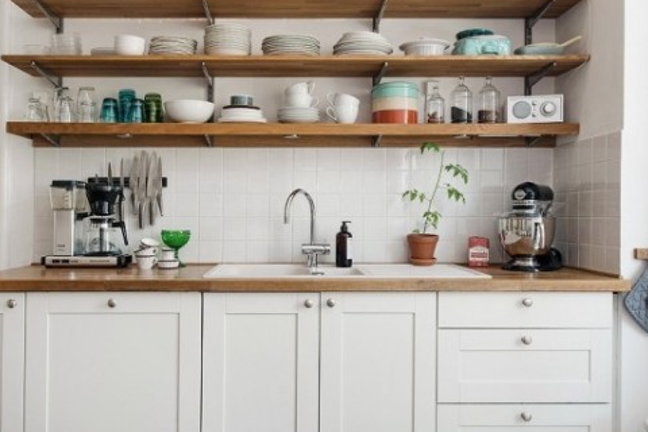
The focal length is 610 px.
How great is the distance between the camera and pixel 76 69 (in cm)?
260

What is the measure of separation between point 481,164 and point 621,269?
2.57 ft

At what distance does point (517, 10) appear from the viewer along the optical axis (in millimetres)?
2718

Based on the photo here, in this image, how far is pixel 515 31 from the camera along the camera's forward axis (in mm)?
2840

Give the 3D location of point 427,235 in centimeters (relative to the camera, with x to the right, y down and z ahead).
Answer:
(44, 8, 263)

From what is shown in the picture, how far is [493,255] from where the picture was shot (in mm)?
2826

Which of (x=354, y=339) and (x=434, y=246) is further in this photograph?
(x=434, y=246)

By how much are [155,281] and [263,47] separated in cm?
109

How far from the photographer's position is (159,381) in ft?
6.75

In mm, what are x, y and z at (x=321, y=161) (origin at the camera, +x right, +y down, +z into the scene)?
(-11, -244, 2778)

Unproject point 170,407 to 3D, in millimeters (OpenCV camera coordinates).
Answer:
(-527, 657, 2057)

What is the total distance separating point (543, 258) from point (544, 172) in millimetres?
487

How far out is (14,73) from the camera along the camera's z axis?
2.68m

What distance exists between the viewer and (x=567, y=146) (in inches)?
107

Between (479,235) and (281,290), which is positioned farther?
(479,235)

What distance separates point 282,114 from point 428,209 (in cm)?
79

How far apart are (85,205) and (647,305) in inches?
89.1

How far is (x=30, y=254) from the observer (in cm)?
268

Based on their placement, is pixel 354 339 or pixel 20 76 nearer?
pixel 354 339

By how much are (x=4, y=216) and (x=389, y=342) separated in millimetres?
1770

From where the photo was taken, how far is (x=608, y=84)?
2.40m
